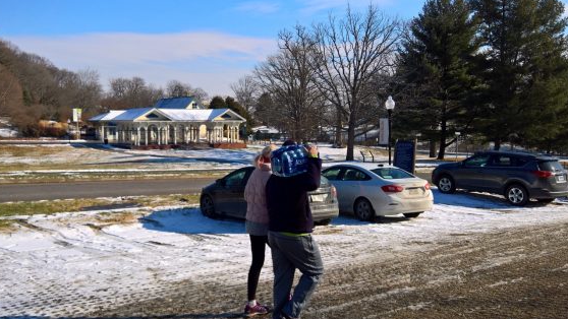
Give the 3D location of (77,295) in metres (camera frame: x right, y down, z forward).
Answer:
(-2.49, 1.64, 6.29)

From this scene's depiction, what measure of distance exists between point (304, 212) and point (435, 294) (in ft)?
8.21

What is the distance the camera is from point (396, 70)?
43.1m

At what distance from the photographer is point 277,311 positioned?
501cm

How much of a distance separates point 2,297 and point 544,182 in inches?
567

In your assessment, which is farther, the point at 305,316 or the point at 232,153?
the point at 232,153

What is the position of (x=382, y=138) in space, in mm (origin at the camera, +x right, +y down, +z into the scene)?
(4046, -861, 22077)

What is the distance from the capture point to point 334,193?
11.4 meters

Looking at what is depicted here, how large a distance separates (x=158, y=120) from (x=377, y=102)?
89.5ft

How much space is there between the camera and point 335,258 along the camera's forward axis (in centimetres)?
851

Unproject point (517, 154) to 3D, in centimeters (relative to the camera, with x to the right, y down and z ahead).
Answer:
(706, -14, 1638)

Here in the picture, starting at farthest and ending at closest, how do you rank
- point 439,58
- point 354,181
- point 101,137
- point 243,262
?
point 101,137
point 439,58
point 354,181
point 243,262

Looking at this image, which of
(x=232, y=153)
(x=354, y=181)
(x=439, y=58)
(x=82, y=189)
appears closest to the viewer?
(x=354, y=181)

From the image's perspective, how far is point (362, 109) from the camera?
40.5m

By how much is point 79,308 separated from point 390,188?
8196 millimetres

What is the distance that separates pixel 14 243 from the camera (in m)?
9.24

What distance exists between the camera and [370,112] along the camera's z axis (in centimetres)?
4039

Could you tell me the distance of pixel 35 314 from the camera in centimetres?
553

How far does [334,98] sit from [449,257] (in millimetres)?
36727

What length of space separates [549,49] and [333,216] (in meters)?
35.4

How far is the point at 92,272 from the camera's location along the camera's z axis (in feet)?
24.3

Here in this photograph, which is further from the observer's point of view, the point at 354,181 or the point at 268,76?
the point at 268,76

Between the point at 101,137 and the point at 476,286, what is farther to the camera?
the point at 101,137
